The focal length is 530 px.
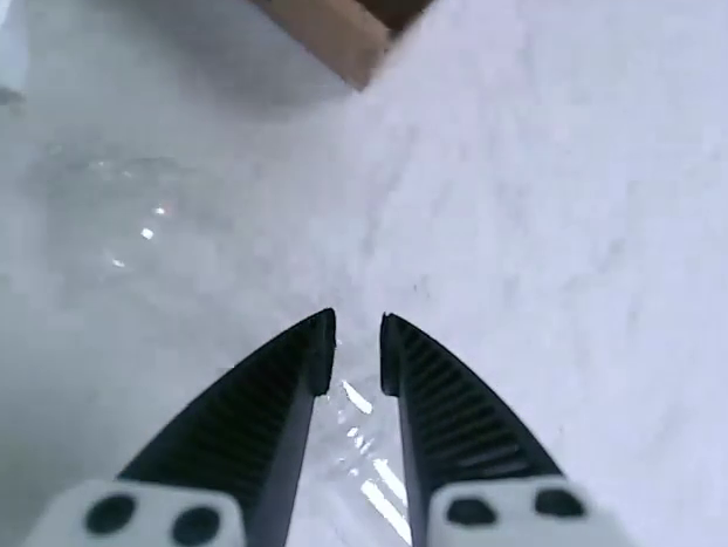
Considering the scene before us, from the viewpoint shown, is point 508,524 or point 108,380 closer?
point 508,524

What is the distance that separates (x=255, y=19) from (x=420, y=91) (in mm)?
62

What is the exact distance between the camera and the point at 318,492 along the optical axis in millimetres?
191

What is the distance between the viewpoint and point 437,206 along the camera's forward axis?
0.621 ft

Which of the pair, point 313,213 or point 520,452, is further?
point 313,213

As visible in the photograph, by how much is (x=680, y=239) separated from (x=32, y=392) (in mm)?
237

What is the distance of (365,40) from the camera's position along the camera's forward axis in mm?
134

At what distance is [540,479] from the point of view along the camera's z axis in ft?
0.268

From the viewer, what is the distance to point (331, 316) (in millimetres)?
141

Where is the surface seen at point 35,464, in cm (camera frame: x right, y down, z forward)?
(-11.1, 6.5, 18.2)

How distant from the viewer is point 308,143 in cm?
18.6

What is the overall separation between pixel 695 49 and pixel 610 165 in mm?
55

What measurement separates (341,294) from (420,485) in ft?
0.355

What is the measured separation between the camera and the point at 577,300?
0.194 metres

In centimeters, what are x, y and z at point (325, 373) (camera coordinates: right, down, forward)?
(-0.9, 2.5, 13.1)

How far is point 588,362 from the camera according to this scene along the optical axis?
19.6 centimetres

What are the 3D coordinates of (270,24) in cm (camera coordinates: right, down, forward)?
(-3.2, -8.6, 18.4)

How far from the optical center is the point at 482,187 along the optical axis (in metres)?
0.190

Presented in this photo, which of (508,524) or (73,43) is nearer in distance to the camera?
(508,524)

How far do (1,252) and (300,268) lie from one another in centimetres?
9.8

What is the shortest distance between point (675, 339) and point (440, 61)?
5.34 inches
